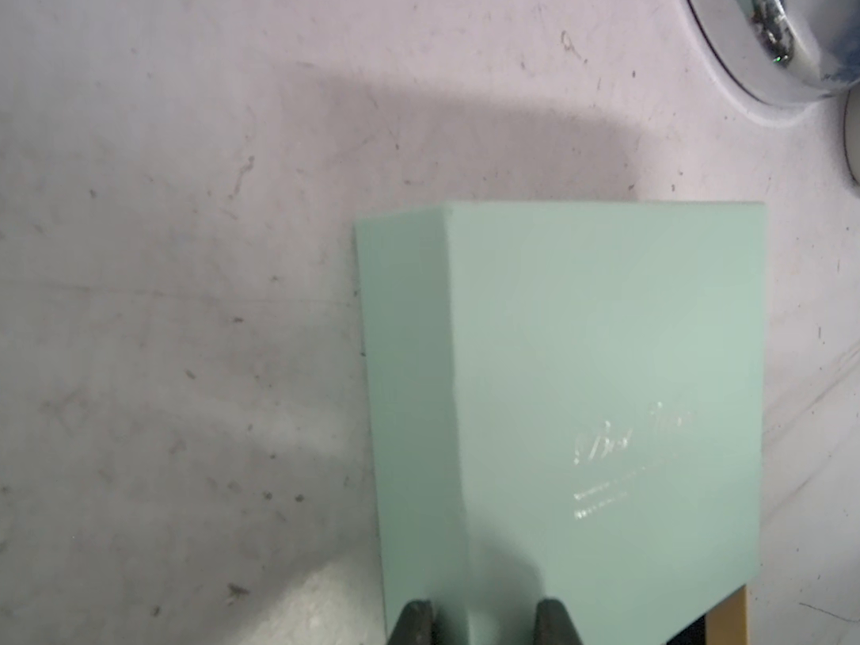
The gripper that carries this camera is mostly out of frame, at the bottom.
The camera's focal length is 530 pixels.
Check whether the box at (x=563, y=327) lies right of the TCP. yes
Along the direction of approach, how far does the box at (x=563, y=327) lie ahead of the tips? About 1.8cm, forward only.
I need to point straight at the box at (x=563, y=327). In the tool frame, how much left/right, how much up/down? Move 1.9cm to the right and 4.5cm up.
